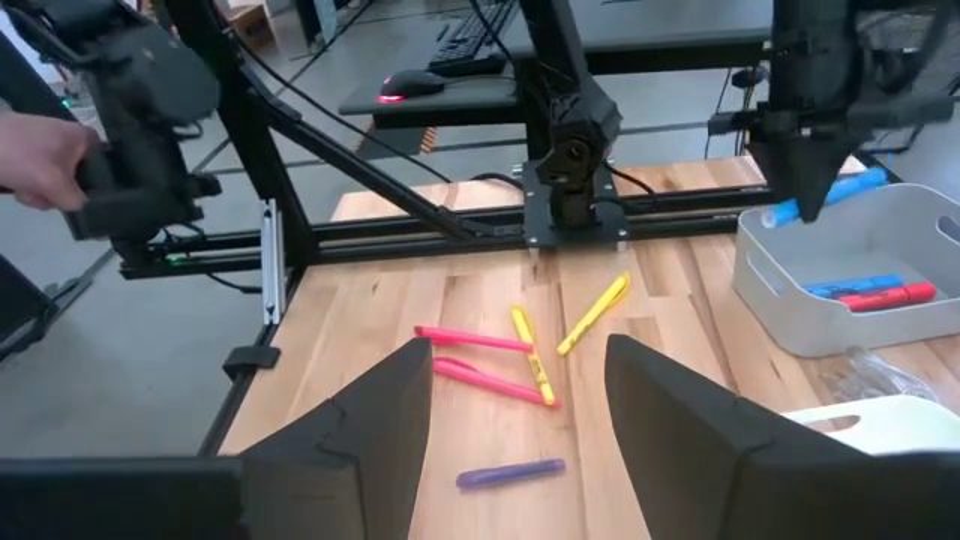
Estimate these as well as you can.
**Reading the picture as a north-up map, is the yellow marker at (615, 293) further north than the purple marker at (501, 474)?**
Yes.

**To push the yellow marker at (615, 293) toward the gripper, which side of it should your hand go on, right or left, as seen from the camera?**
Right.

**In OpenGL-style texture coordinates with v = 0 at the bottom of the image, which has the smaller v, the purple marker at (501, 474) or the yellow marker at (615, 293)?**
The purple marker.

